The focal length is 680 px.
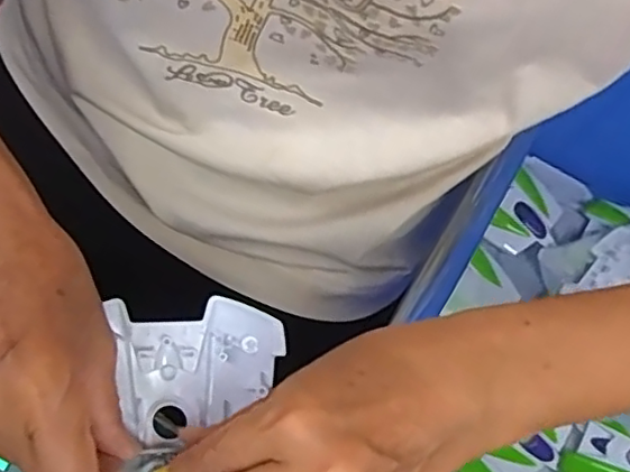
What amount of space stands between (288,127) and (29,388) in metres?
0.218

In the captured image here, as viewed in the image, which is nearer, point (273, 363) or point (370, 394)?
point (370, 394)

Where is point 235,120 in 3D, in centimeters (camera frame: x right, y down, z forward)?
(-4.6, -6.3, 38.1)

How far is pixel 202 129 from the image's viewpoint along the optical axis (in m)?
0.386

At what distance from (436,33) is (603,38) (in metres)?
0.068

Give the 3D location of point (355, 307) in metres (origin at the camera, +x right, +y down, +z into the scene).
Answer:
(0.026, 0.052, 0.494)

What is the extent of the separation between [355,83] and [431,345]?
0.143m

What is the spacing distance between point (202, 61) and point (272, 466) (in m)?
0.214

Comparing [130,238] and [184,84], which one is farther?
[130,238]

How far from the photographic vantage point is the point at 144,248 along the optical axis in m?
0.491

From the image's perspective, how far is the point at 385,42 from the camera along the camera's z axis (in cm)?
30.1

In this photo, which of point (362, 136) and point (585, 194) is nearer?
point (362, 136)

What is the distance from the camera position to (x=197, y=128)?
38.9 cm

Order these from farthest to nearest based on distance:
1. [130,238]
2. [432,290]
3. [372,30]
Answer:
[130,238] > [432,290] > [372,30]

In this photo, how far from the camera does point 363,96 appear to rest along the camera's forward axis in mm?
354

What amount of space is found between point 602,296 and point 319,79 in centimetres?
16.3

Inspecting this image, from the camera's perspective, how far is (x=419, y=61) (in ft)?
1.035

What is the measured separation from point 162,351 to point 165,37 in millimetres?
158

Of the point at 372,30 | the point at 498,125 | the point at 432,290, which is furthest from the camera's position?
the point at 432,290

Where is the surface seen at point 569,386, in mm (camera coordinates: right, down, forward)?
(91, 57, 266)

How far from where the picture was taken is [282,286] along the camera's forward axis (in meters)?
0.489

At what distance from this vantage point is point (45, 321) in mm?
224

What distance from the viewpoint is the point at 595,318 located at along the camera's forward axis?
27.2 cm
